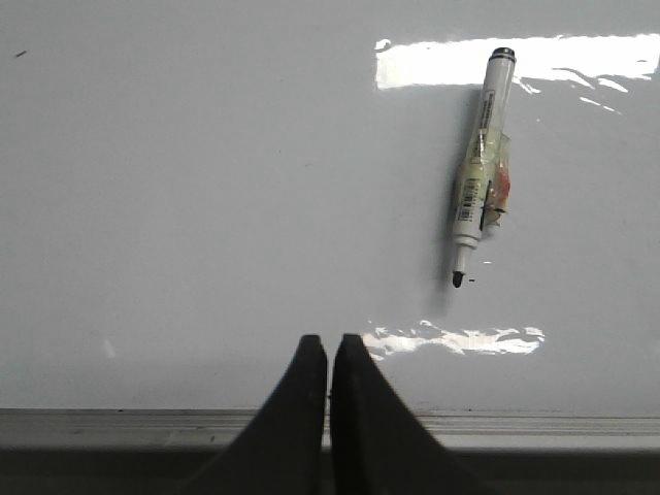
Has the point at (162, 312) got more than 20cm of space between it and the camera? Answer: Yep.
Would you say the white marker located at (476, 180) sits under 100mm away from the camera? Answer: Nope.
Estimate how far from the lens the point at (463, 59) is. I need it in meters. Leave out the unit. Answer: 0.314
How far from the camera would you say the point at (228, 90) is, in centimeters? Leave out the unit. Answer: 30.6
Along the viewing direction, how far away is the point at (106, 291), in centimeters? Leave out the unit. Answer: 27.1
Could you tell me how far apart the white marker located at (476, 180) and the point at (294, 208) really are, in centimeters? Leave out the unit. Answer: 9.9
